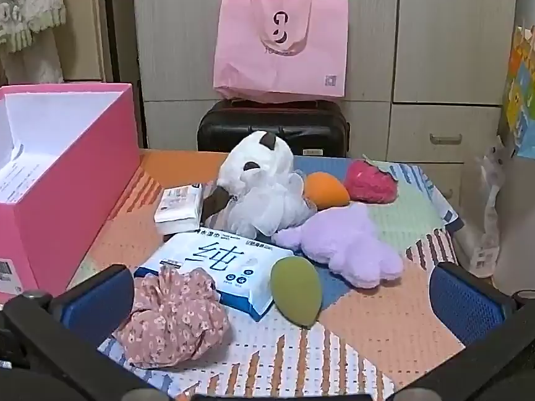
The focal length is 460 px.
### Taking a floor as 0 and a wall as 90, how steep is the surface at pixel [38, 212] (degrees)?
89 degrees

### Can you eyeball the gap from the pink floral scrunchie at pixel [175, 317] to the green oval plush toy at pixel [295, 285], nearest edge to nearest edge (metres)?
0.047 metres

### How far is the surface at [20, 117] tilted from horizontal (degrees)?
90 degrees

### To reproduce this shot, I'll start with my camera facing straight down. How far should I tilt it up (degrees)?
59 degrees

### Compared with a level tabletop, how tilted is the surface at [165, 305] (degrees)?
16 degrees

